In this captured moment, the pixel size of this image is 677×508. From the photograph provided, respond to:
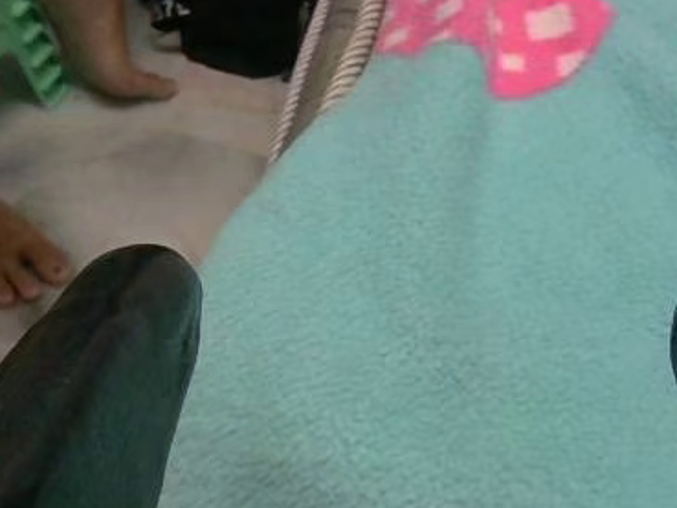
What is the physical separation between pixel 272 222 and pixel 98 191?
0.687 m

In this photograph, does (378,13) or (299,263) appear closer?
(299,263)

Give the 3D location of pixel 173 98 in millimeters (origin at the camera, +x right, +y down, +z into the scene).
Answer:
(-199, -190, 931)

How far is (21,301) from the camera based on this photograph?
0.750 m

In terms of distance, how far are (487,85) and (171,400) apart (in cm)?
18.3

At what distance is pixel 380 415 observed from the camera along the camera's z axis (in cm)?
16.7

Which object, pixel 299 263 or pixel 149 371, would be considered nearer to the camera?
pixel 149 371

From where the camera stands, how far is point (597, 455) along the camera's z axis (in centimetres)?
16.2

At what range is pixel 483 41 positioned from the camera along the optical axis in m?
0.246

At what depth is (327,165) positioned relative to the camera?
213mm

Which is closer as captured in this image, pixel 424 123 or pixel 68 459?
pixel 68 459

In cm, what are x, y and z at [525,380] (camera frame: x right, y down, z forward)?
(4.4, 3.0, 17.3)

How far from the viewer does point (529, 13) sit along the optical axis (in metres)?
0.290

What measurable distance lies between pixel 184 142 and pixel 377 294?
0.737 metres

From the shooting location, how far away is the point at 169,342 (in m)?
0.091

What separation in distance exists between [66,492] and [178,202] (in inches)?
30.83

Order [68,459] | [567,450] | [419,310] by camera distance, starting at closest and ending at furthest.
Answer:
[68,459] → [567,450] → [419,310]

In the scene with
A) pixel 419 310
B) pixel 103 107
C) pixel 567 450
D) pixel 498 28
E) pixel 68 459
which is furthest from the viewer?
pixel 103 107

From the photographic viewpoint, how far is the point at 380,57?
261 millimetres

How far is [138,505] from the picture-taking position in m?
0.084

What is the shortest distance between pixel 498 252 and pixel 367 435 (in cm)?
6.5

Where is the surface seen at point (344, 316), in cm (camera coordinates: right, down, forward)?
(0.2, 1.5, 18.1)

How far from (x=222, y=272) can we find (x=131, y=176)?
69.8 cm
